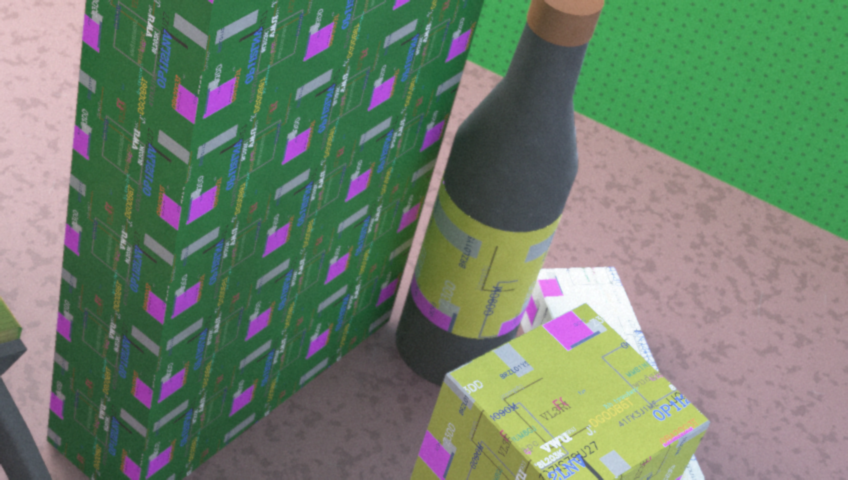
Input: What's the z-distance of the bottle near 499,199 from the camera, in inches? Round it.
Output: 30 inches
Input: Tell me whether the surface at 520,75 is closer to the camera than the surface at 13,39. Write 1 for yes and 0 for no.
Output: 1
Input: Is the surface at 0,475 in excess of 13 inches from the lens? Write 1 for yes and 0 for no.
Output: 1
Input: How far does the camera sit from the surface at 731,98, in inches? Round it.
Output: 41 inches
Input: Which of the surface at 513,130 and the surface at 137,86 is at the front, depth-wise?
Output: the surface at 137,86
